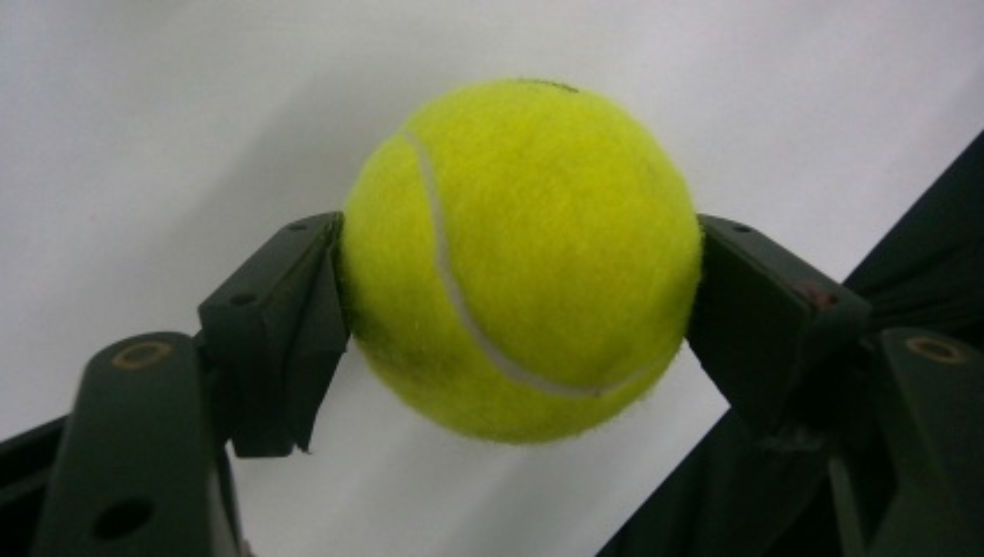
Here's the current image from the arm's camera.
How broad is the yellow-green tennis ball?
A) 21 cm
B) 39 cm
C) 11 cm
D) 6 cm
D
